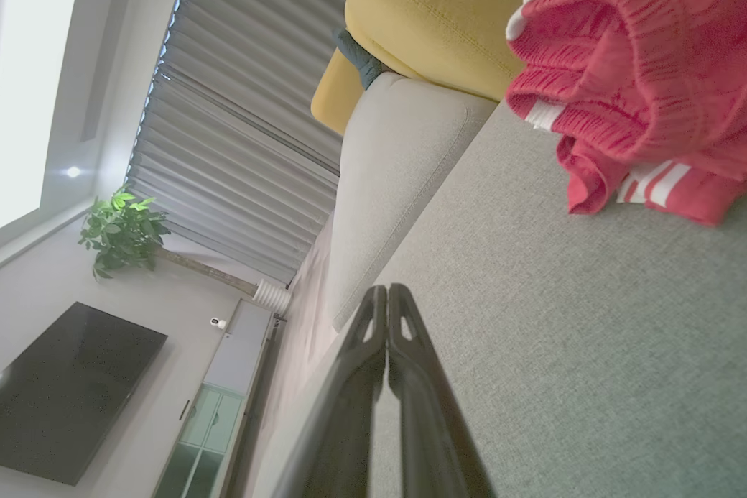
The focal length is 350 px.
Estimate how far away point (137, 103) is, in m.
3.375
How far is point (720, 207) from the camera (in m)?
0.135
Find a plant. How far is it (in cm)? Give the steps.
Location: (121, 229)
Edge pixels: (104, 278), (139, 197)
Size in pixels = √((139 − 104)² + (278 − 197)²) = 88 px
Physical size ≈ 80.3 cm
Depth = focal length × physical size ÷ size in pixels = 350 × 80.3 ÷ 88 = 319.4 cm
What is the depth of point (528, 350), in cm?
20.0
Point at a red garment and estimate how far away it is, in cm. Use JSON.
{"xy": [671, 81], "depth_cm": 11.3}
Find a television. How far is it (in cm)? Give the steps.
Location: (54, 391)
Edge pixels: (3, 465), (100, 311)
Size in pixels = √((100 − 3)² + (465 − 311)²) = 182 px
Physical size ≈ 118.3 cm
Depth = focal length × physical size ÷ size in pixels = 350 × 118.3 ÷ 182 = 227.5 cm
